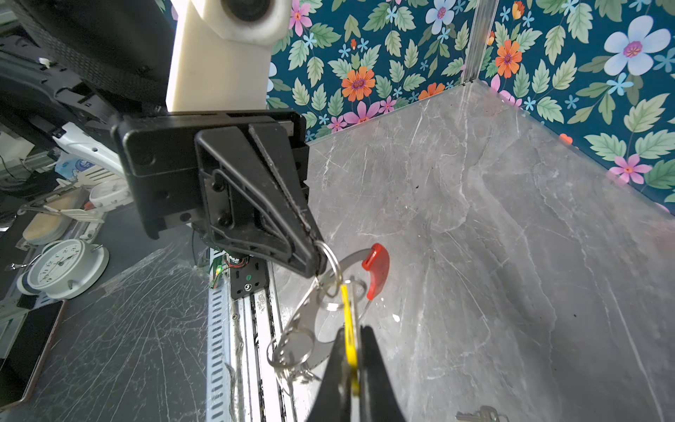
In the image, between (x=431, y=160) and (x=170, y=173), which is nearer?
(x=170, y=173)

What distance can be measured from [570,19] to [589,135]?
23.3 centimetres

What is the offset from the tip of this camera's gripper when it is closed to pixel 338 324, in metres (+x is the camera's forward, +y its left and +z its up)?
(0.309, 0.024, -0.142)

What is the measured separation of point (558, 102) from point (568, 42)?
0.117m

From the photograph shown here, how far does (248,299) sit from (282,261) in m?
0.398

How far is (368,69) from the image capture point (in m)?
0.675

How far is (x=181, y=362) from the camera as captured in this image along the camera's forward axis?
1.306 ft

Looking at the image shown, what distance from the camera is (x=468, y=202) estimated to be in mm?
498

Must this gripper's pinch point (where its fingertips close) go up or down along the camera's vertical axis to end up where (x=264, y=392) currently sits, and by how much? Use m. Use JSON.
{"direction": "down", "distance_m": 0.220}

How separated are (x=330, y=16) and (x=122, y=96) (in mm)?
544

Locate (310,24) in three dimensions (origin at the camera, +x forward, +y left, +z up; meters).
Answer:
(0.555, 0.101, 0.393)

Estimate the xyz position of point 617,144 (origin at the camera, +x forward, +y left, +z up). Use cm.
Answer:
(48.6, -54.1, 11.4)

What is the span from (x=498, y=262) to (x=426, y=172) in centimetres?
23.4

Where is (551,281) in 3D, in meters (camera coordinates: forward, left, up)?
(0.393, -0.327, -0.121)

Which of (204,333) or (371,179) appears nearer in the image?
(204,333)

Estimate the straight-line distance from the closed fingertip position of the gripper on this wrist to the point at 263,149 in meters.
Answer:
0.093

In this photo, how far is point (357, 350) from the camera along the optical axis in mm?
83

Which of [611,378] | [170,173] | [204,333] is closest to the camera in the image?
[170,173]

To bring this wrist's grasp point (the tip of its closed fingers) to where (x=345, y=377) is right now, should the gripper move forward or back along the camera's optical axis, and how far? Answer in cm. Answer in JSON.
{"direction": "back", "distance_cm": 2.6}

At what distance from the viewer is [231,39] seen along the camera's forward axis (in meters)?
0.097

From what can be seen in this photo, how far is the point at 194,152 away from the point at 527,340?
18.29 inches

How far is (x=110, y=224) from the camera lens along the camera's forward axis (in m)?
0.598

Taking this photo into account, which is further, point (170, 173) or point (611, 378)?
point (611, 378)

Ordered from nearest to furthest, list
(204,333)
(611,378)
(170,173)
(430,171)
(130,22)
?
(170,173) → (130,22) → (611,378) → (204,333) → (430,171)

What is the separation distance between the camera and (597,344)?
0.340m

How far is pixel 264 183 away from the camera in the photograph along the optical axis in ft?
0.357

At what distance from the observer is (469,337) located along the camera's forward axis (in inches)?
14.40
